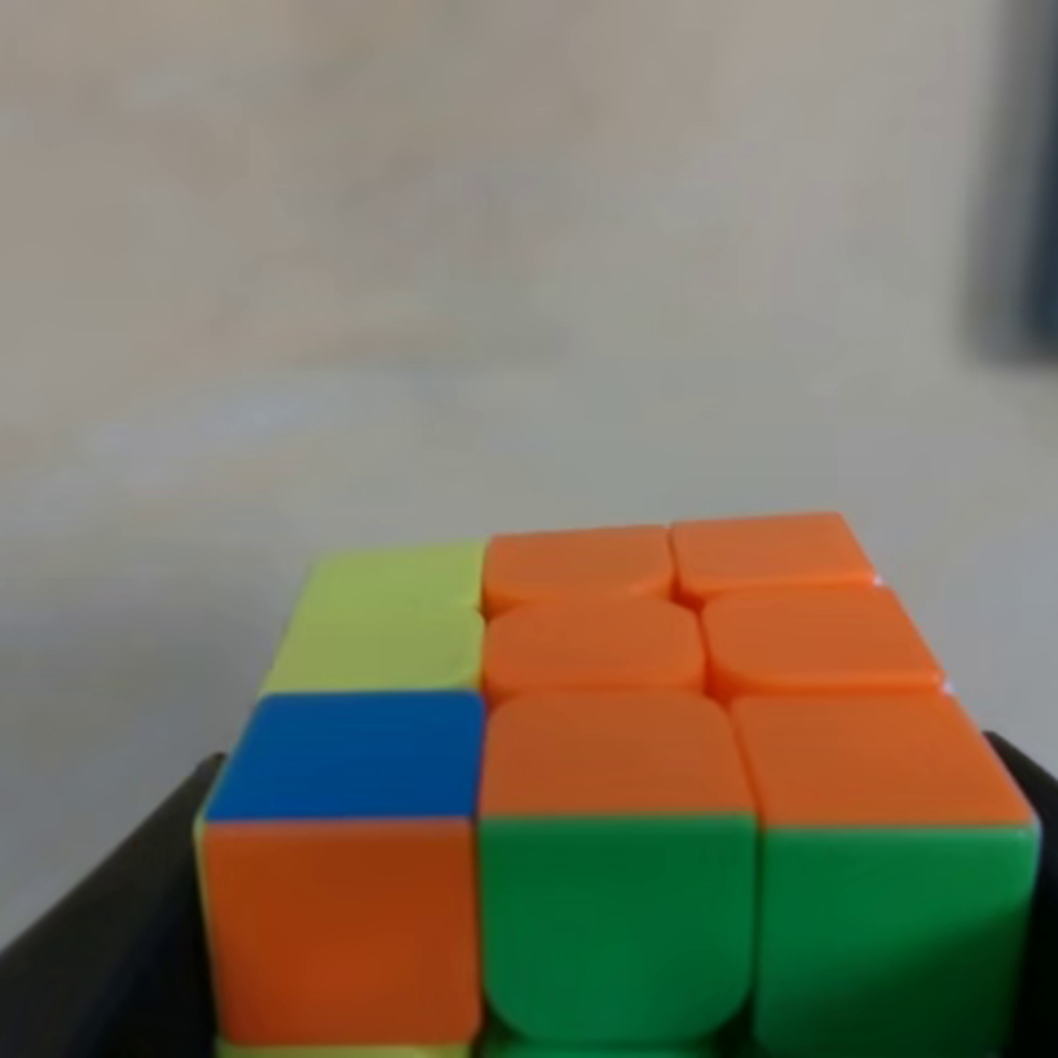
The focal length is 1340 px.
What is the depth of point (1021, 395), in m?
0.279
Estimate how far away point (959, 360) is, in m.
0.279
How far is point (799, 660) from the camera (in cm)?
10.4
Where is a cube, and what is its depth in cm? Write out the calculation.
Position in the image: (900, 843)
Endpoints: (761, 876), (1035, 872)
Size in the image = sqrt((1035 - 761)**2 + (876 - 872)**2) = 274 px
True size ~ 1.7 cm
Depth = focal length * true size / size in the image = 1340 * 1.7 / 274 = 8.3 cm
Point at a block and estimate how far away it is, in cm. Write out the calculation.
Position in the image: (616, 814)
Endpoints: (481, 869), (754, 869)
Size in the image = 754 - 481 = 273 px
True size ~ 1.7 cm
Depth = focal length * true size / size in the image = 1340 * 1.7 / 273 = 8.3 cm
